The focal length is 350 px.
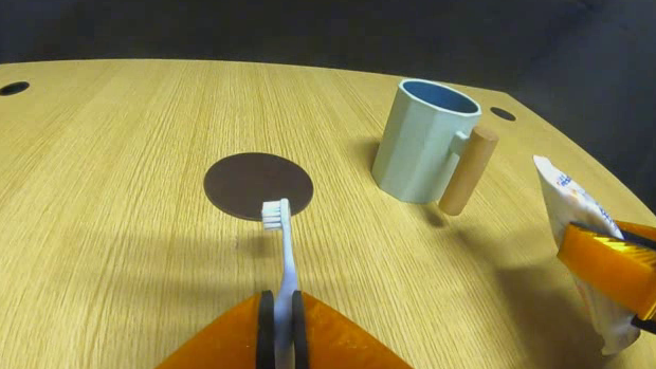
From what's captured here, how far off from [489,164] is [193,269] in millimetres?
348

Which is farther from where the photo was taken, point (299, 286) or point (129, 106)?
point (129, 106)

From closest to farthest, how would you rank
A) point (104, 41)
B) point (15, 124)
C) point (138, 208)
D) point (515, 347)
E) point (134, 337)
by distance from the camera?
point (134, 337) < point (515, 347) < point (138, 208) < point (15, 124) < point (104, 41)

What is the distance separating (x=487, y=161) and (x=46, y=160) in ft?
1.238

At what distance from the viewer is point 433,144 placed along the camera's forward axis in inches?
9.97

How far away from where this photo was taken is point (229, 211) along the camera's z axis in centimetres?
24.1

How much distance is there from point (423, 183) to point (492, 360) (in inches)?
6.79

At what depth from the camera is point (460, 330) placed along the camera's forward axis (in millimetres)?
192

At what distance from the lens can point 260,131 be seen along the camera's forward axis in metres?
0.344

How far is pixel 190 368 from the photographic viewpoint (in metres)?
0.082

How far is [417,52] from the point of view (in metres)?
0.562

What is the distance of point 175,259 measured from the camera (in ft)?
0.643

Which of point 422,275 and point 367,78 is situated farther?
point 367,78

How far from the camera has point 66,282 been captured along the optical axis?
154 mm

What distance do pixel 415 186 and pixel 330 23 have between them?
377 millimetres

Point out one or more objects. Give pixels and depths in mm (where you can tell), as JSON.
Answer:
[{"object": "pale blue cup", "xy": [425, 140], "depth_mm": 254}, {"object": "dark round coaster", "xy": [257, 184], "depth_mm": 272}, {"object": "white toothbrush", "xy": [291, 281]}]

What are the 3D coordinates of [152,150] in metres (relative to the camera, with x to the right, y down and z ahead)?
(-0.163, -0.033, 0.281)

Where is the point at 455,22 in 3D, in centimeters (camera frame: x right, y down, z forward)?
(24.9, -32.7, 52.0)
